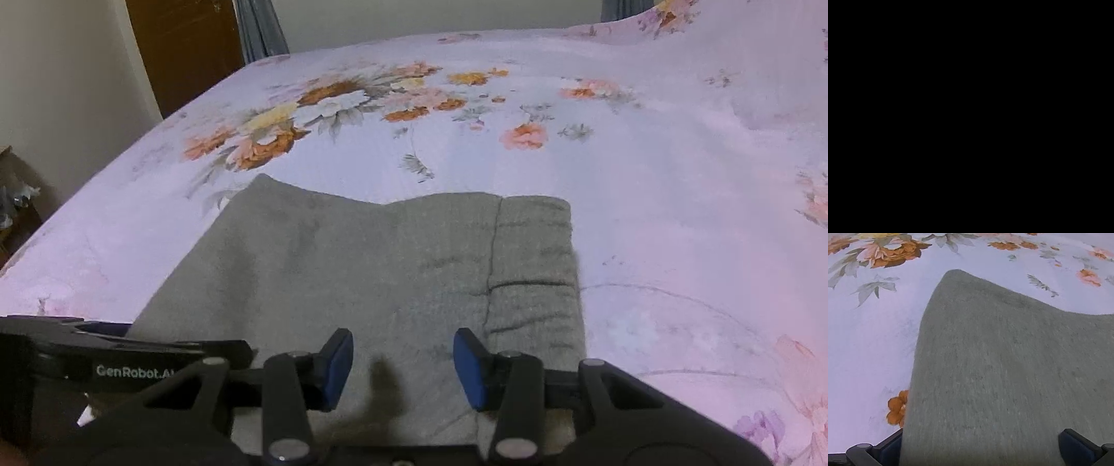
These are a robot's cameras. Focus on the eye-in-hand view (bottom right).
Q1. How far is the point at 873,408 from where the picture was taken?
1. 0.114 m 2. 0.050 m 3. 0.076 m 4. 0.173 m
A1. 4.

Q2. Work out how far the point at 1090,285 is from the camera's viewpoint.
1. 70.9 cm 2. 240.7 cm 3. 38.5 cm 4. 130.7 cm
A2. 3.

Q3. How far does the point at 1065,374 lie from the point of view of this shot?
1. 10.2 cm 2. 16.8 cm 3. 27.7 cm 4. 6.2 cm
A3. 2.

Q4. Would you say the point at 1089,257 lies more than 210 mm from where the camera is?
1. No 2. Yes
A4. 2.

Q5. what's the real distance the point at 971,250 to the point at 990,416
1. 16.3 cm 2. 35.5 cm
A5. 2.

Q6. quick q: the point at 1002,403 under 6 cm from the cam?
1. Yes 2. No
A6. 2.

